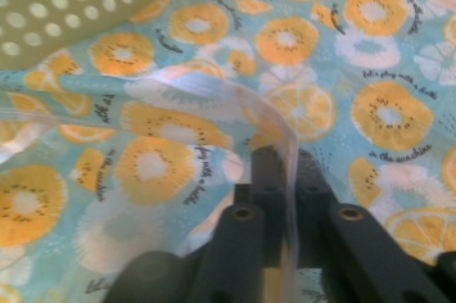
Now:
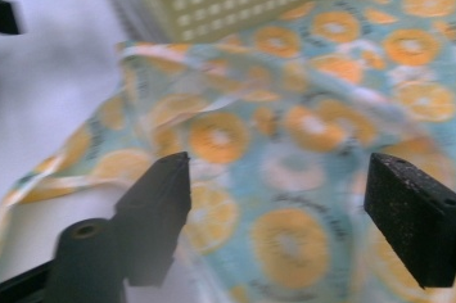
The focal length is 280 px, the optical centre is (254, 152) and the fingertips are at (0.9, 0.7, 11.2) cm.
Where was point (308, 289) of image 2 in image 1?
out of view
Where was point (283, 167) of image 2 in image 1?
[104, 237]
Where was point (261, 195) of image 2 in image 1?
[65, 288]
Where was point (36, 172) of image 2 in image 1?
out of view
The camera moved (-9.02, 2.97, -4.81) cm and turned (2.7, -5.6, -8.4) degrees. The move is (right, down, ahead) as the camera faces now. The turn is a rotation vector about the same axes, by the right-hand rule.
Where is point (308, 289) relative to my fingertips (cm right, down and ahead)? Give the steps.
Match in image 1: out of view, so can't triangulate
Depth by eye ≈ 14.4 cm
Right of the camera = (x - centre x) × depth / focal length = (308 - 254) × 14.4 / 280 = 2.8 cm
Down from the camera = (y - centre y) × depth / focal length = (289 - 152) × 14.4 / 280 = 7.0 cm
Offset = (right, down, depth) - fingertips = (2.8, 7.0, 14.4) - (0.9, 0.7, 11.2) = (1.9, 6.3, 3.2) cm
Between the fingers? no
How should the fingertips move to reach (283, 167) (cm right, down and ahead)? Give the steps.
Match in image 1: (104, 237)
Lens distortion: small
With the camera's turn undone = (104, 237) rotated by (-2.7, 5.6, 8.4) degrees = (125, 227)
Shift in x = 125 - 283 = -158 px
Pixels from centre = 125 - 254 = -129 px
Depth = (focal length × move right - pixels from centre × move ahead) / shift = (280 × (-9.02) - (-129) × (-4.81)) / (-158) = (-2525.6 - 620.49) / (-158) = -3146.09 / (-158) = 19.9 cm
Right of the camera = (x - centre x) × depth / focal length = (283 - 254) × 19.9 / 280 = 2.1 cm
Down from the camera = (y - centre y) × depth / focal length = (167 - 152) × 19.9 / 280 = 1.1 cm
Offset = (right, down, depth) - fingertips = (2.1, 1.1, 19.9) - (0.9, 0.7, 11.2) = (1.2, 0.4, 8.7) cm
Between the fingers? no
